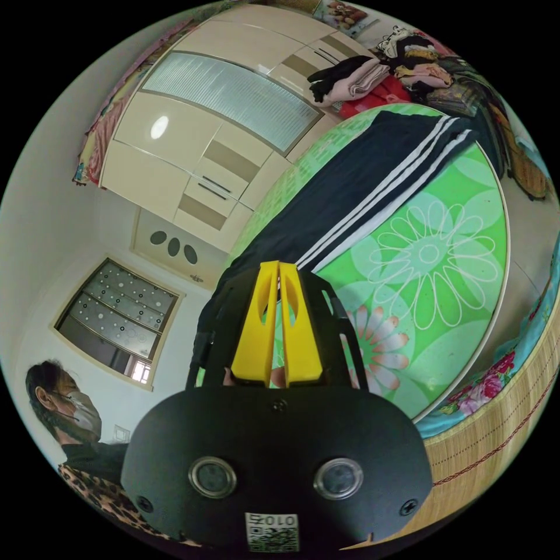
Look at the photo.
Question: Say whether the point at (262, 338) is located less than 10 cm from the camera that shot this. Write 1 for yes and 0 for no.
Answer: 1

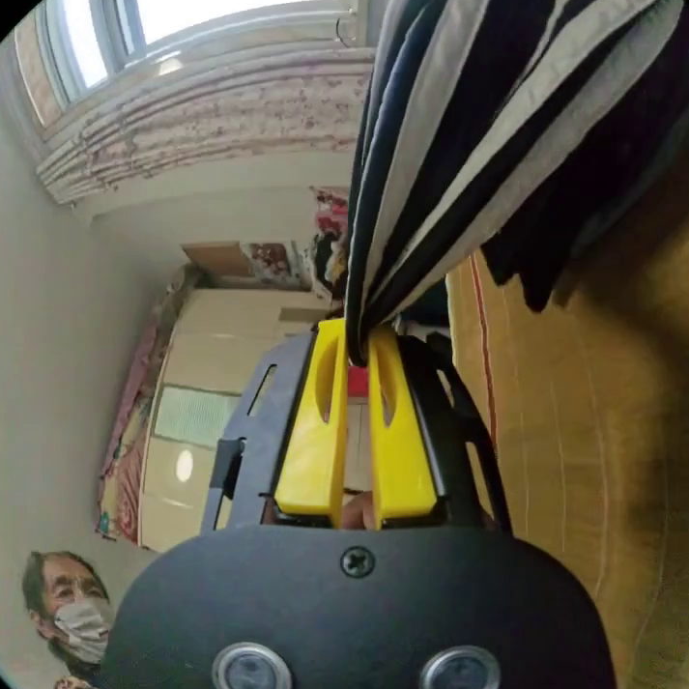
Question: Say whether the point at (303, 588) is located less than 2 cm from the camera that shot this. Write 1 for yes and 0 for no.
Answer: 0

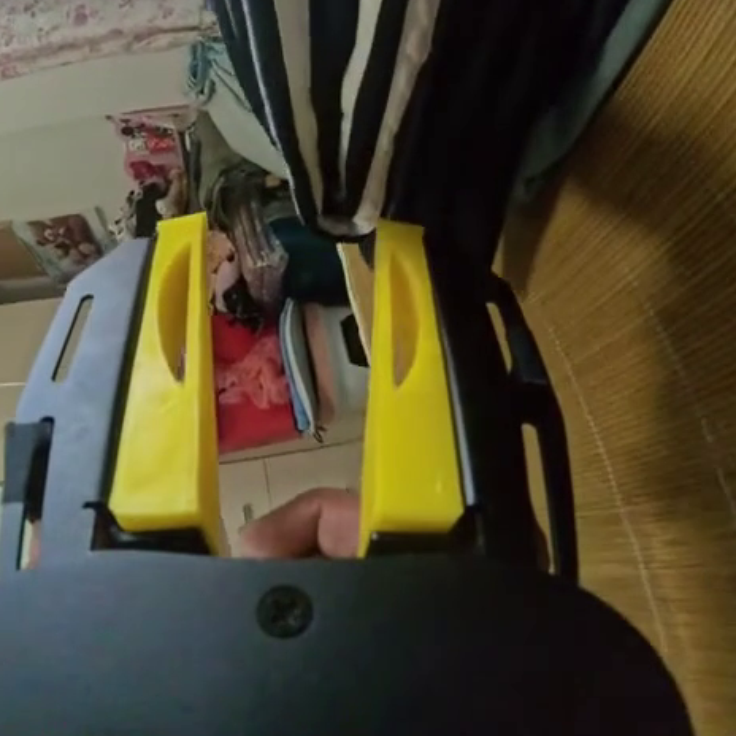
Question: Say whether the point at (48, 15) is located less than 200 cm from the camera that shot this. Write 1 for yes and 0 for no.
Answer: 1

